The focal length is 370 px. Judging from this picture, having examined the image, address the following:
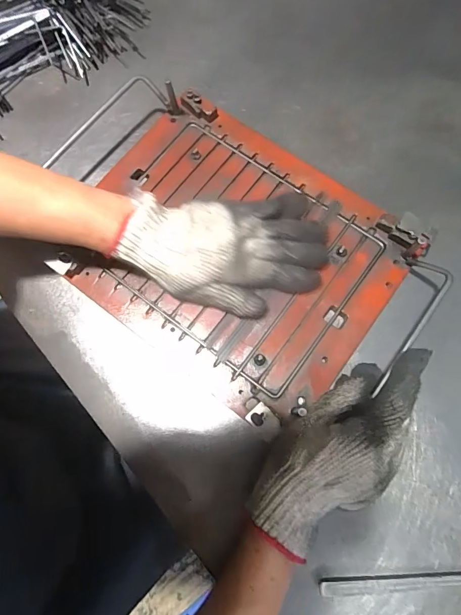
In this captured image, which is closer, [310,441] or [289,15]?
[310,441]

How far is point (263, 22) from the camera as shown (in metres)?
0.449

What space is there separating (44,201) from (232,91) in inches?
10.45

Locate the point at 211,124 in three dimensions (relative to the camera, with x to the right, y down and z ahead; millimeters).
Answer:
(-21, -199, 404)

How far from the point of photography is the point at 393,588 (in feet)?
0.947

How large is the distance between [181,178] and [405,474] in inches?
13.87

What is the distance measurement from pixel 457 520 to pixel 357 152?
0.365 metres

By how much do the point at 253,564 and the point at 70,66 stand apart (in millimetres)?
542

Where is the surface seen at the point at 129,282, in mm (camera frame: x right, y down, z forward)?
(-98, -24, 359)

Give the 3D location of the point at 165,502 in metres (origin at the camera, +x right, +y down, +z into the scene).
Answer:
(-0.056, 0.168, 0.319)

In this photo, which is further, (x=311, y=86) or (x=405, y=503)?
(x=311, y=86)

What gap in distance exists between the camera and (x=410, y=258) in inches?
13.84

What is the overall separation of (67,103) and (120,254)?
250 mm

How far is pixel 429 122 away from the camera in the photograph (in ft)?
1.379

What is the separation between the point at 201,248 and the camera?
311 millimetres

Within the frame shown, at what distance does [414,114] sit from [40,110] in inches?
17.06

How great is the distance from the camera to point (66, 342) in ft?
1.179

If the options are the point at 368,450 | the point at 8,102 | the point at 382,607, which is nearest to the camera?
the point at 368,450

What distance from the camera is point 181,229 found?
320mm

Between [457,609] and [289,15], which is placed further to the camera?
[289,15]

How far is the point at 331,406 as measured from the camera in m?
0.280

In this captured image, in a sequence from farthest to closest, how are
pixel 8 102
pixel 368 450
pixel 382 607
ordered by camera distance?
pixel 8 102
pixel 382 607
pixel 368 450

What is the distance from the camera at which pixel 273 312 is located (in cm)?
34.8
